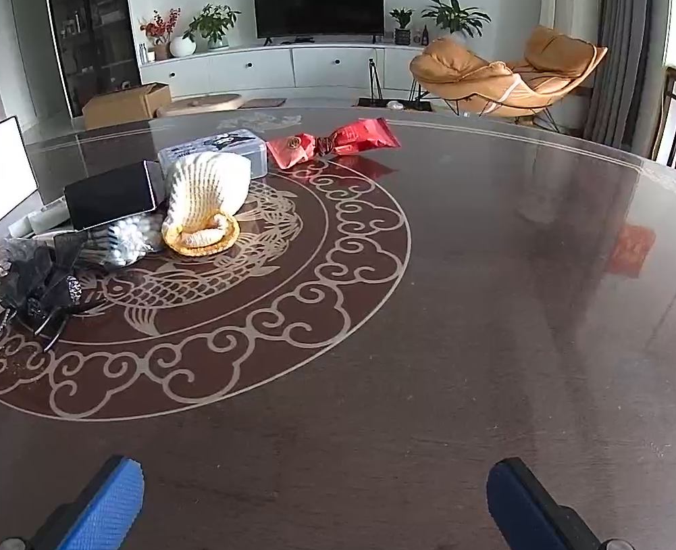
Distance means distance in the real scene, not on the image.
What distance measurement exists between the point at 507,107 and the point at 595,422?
1927mm

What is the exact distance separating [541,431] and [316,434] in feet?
0.316

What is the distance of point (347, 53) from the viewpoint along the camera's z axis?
290.6cm

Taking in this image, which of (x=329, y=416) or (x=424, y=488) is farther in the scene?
(x=329, y=416)

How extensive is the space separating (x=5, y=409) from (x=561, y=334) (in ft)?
0.985

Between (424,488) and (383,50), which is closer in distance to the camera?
(424,488)

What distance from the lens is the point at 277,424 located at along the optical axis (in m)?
0.160

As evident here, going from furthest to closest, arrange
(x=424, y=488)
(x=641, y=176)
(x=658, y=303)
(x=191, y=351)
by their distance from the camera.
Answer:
1. (x=641, y=176)
2. (x=658, y=303)
3. (x=191, y=351)
4. (x=424, y=488)

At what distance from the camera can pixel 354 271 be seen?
0.803 ft

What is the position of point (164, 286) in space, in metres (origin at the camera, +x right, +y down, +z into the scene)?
(-0.104, 0.005, 0.236)

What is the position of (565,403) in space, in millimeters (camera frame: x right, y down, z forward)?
(106, 55, 166)

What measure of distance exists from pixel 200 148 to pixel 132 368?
22.5 cm

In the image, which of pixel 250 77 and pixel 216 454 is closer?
pixel 216 454

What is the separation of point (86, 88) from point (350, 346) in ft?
14.162

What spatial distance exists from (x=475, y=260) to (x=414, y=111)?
1.240 ft

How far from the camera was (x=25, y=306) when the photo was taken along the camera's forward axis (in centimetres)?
20.5

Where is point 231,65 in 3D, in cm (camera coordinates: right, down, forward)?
(-81.8, -174.4, 303.5)

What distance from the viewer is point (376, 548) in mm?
118

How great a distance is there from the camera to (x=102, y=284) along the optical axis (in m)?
0.242

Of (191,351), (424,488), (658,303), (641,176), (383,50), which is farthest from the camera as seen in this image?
(383,50)

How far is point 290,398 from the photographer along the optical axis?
0.171 meters

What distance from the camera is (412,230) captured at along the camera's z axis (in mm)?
285

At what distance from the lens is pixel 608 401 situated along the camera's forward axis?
0.542 ft
